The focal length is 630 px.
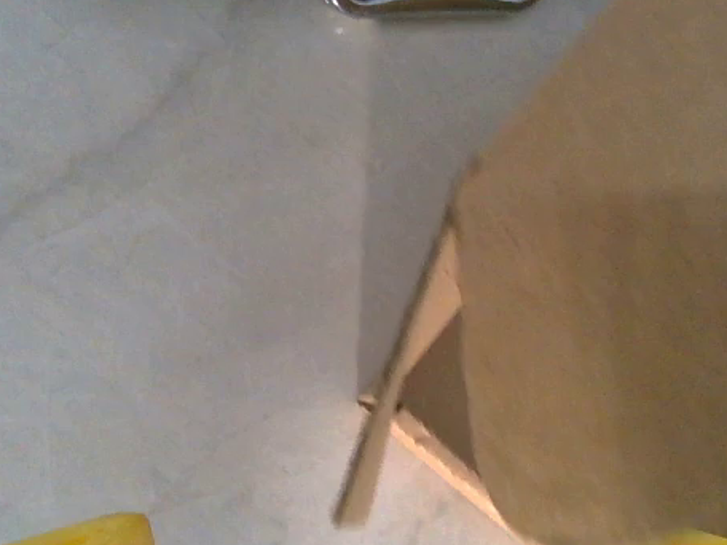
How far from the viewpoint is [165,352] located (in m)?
0.212

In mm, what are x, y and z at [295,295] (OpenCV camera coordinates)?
(-25, 9, 229)

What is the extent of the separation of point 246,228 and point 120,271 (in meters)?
0.045

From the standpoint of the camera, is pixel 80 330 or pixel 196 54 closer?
pixel 80 330

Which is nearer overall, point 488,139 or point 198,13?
point 198,13

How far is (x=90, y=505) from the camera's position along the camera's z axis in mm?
198

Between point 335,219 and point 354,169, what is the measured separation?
0.021 meters

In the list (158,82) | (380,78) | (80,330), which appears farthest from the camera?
(380,78)

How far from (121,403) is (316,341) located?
0.228ft

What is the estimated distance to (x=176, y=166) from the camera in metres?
0.223

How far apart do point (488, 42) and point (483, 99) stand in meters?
0.026

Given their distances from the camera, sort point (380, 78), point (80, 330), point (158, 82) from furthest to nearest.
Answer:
point (380, 78) > point (158, 82) > point (80, 330)

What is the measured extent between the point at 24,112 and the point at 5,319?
2.71 inches

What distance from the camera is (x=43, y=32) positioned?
21.6 cm

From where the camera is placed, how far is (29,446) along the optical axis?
0.195 metres

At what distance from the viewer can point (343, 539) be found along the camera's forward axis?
0.221 metres

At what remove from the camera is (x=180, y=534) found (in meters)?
0.204

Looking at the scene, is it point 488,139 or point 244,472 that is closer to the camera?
point 244,472

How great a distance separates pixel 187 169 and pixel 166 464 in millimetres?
102

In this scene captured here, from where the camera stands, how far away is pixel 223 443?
0.700ft

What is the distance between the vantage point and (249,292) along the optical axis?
0.735 ft

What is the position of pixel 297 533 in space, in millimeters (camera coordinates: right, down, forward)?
(-23, 92, 216)

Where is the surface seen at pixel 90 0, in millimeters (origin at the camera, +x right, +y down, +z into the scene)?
(-95, -94, 222)
